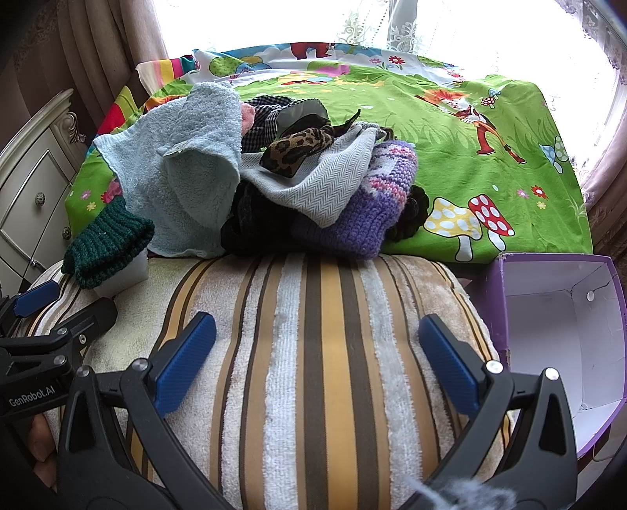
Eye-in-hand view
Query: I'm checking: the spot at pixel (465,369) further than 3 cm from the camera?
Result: Yes
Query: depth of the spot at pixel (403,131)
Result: It's about 29.2 cm away.
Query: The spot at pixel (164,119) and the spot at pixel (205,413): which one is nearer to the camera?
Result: The nearer one is the spot at pixel (205,413).
